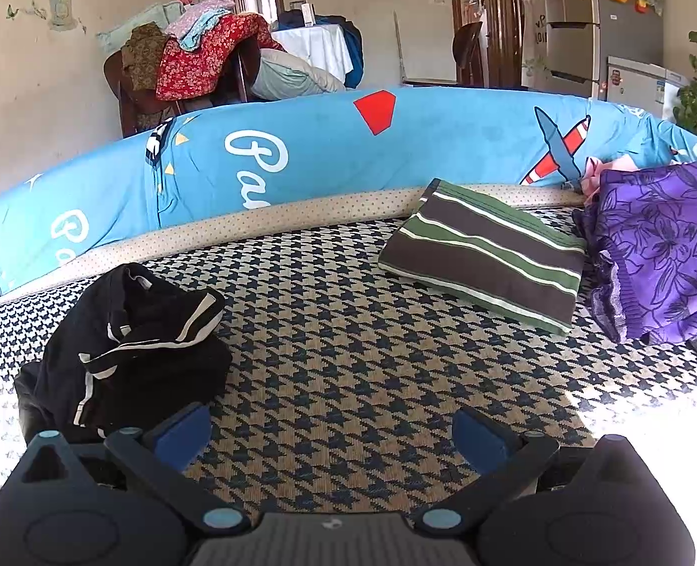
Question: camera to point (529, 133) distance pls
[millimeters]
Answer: Approx. 499 millimeters

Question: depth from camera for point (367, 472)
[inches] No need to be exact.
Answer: Approx. 9 inches

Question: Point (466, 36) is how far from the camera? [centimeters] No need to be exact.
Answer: Approx. 174 centimeters

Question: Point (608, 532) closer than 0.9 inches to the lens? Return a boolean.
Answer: False

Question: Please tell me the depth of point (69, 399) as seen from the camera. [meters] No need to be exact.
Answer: Approx. 0.24 meters

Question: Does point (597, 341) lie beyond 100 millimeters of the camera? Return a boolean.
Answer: True

